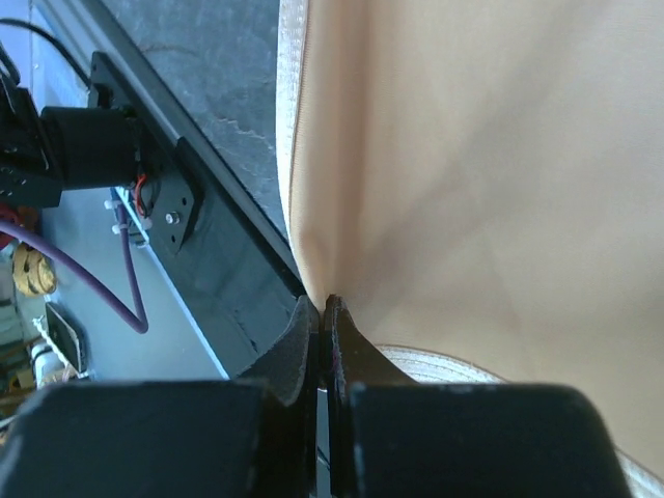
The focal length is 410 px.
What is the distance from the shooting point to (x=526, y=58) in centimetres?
13.2

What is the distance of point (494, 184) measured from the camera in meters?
0.149

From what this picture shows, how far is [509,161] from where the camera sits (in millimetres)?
144

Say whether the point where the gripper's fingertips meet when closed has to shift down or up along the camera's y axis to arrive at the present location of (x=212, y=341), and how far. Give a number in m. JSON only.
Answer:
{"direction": "down", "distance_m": 0.053}

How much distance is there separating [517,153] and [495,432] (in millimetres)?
131

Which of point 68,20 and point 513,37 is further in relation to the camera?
point 68,20

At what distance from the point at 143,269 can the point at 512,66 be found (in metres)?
0.366

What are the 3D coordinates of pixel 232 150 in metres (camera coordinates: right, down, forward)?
(-0.063, -0.064, 0.262)

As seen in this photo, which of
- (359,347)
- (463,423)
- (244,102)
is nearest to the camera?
(463,423)

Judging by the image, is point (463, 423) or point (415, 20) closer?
point (463, 423)

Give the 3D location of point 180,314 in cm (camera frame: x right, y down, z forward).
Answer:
(-13.2, 5.7, 35.7)

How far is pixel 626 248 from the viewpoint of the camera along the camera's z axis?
0.129 meters

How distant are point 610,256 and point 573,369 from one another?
4.4cm

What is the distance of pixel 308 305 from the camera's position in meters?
0.134

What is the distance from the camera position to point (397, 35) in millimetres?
162

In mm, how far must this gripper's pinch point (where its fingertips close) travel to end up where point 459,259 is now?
58

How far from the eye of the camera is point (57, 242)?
0.612 metres

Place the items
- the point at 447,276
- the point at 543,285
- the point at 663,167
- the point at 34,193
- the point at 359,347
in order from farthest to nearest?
the point at 34,193, the point at 447,276, the point at 543,285, the point at 663,167, the point at 359,347

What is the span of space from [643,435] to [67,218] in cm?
63.1

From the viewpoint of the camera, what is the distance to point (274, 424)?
0.136 ft

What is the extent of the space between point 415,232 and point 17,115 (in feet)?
0.871

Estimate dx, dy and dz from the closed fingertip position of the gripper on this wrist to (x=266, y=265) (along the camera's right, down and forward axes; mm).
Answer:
(-39, -11, 112)

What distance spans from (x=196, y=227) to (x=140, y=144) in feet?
0.269

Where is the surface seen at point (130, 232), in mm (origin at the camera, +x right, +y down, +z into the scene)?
(-200, -17, 404)

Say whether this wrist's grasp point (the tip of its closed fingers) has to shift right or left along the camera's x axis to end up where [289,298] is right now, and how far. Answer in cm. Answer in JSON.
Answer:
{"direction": "left", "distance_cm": 2.3}

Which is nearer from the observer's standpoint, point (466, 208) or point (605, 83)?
point (605, 83)

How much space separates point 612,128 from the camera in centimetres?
12.3
